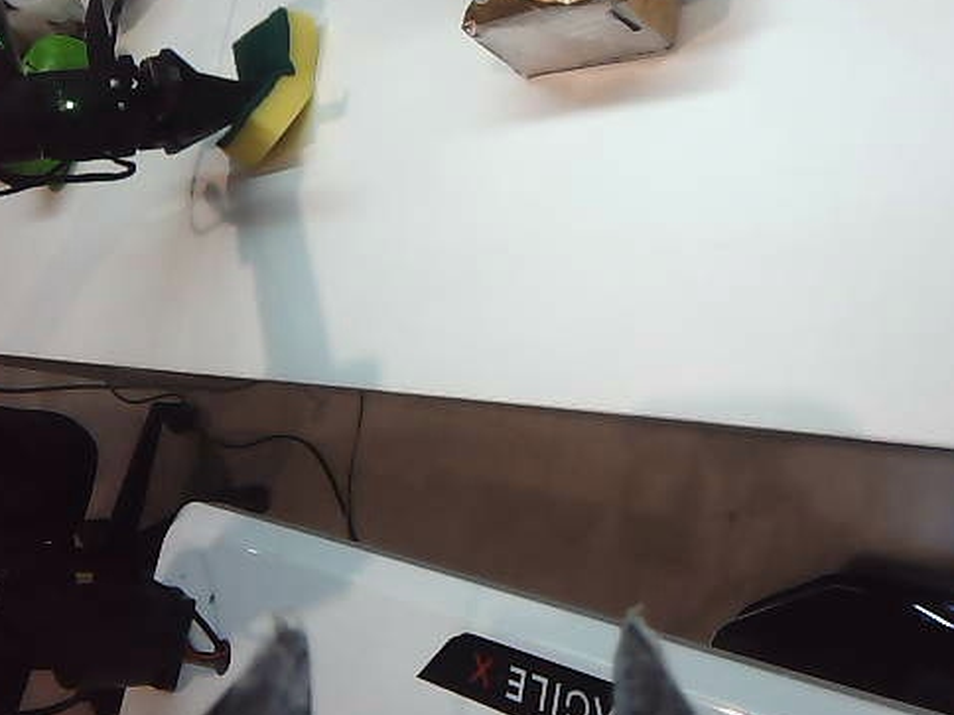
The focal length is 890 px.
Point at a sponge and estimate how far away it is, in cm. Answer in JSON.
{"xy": [278, 89], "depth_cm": 62.5}
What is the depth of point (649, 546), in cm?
129.8
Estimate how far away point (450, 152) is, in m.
0.523
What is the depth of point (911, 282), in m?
0.332
